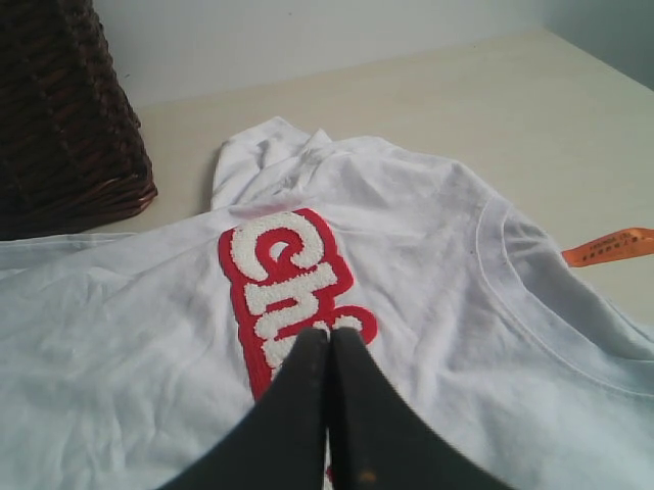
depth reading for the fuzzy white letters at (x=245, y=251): 38.7cm
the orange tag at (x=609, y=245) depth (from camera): 35.8cm
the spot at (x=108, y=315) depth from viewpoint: 34.7cm
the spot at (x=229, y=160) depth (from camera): 50.3cm
